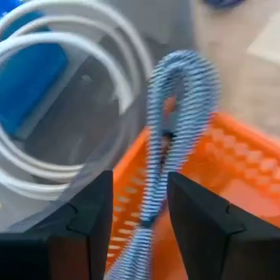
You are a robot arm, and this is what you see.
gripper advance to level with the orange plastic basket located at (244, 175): 1.5 inches
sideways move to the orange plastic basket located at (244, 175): 2.5 inches to the right
